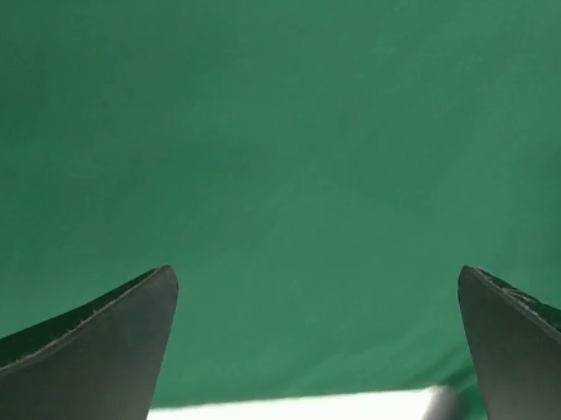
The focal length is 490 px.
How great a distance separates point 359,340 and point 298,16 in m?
0.20

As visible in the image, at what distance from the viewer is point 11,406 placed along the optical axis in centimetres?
7.3

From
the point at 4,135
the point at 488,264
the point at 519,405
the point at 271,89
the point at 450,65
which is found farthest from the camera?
the point at 488,264

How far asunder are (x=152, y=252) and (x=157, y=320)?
11.7 centimetres

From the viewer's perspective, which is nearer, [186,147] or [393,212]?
[186,147]

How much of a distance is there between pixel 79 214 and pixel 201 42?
9.7cm

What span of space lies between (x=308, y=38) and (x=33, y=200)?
15.1 cm

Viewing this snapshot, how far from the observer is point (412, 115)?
28.8 cm

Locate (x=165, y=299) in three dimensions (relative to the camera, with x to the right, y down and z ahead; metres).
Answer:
(-0.033, 0.026, 0.140)

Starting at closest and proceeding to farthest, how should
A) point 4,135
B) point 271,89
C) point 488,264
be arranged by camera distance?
point 4,135
point 271,89
point 488,264

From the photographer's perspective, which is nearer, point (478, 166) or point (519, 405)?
point (519, 405)

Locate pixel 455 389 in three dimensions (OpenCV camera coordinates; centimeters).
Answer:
(13.7, 14.2, 36.9)

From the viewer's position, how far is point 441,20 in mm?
280

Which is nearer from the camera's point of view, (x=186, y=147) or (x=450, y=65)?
(x=186, y=147)

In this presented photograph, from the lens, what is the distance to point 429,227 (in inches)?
12.41

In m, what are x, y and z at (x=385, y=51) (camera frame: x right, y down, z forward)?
(0.058, -0.088, 0.270)

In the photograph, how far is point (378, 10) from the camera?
0.26m

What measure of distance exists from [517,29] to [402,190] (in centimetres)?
13.1

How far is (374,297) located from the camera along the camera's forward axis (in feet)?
1.02

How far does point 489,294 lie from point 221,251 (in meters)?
0.17

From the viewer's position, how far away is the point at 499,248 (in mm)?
348

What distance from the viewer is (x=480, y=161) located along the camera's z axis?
1.048 feet

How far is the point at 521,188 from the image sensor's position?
34.2 cm
